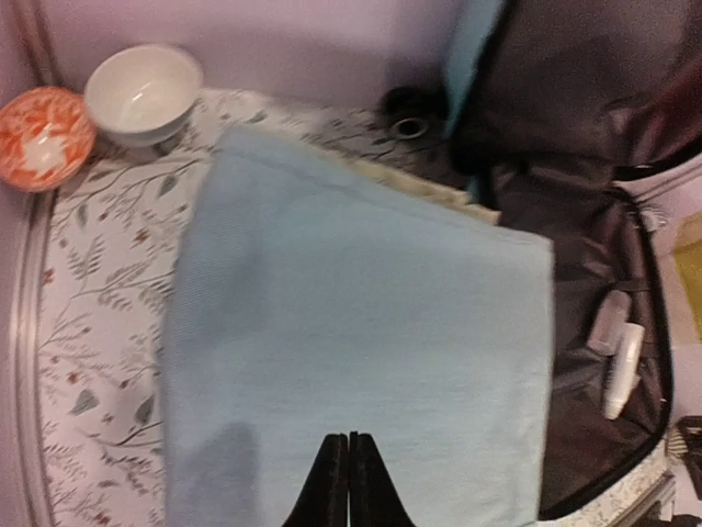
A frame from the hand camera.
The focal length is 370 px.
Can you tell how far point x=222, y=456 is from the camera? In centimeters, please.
17 cm.
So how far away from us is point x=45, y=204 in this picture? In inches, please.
12 in.
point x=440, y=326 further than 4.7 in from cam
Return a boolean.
True
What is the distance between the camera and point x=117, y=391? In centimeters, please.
28 cm.
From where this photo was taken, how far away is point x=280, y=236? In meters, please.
0.22 m.
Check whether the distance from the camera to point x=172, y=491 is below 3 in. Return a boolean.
False
